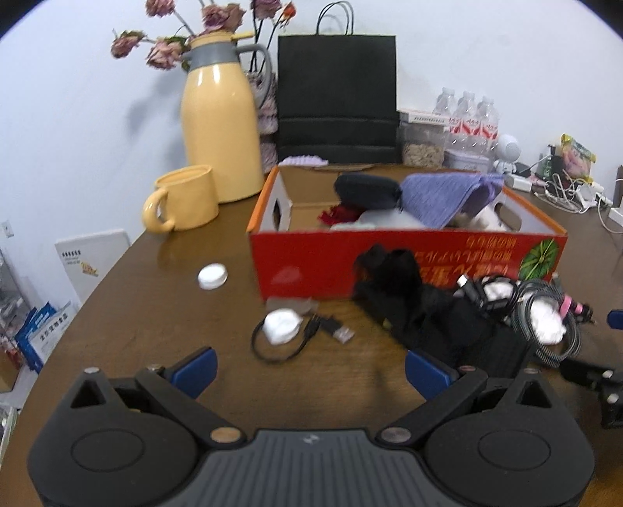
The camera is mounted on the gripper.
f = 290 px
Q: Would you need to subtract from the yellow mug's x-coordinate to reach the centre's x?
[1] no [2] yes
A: [1]
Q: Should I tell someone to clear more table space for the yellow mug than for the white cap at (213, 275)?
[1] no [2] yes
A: [2]
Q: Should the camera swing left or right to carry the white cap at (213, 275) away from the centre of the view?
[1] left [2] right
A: [2]
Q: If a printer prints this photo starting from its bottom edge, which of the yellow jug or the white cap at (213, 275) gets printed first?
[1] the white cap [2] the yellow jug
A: [1]
